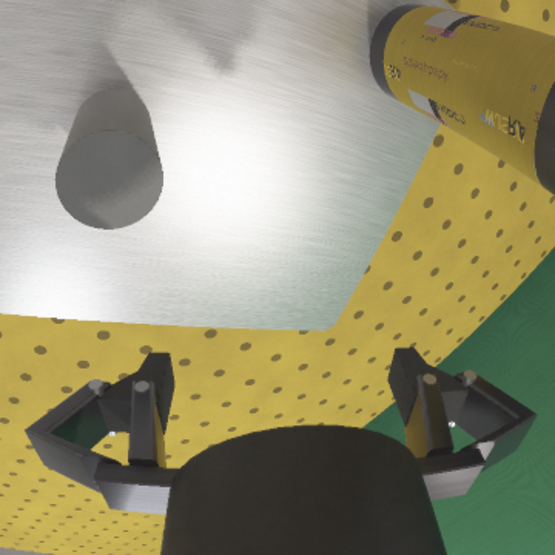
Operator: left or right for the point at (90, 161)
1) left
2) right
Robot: 1
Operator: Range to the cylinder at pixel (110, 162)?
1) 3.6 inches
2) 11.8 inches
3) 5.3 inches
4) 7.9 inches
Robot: 3
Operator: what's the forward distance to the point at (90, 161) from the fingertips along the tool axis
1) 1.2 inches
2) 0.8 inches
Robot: 1
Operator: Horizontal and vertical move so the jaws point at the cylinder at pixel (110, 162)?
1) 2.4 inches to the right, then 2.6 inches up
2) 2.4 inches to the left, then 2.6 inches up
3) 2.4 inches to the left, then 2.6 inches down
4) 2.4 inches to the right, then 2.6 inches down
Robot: 2
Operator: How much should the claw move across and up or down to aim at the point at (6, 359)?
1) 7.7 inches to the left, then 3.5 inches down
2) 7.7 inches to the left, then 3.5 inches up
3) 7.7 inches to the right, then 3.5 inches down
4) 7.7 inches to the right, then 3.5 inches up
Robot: 1
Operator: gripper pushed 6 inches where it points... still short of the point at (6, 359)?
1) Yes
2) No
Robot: 2
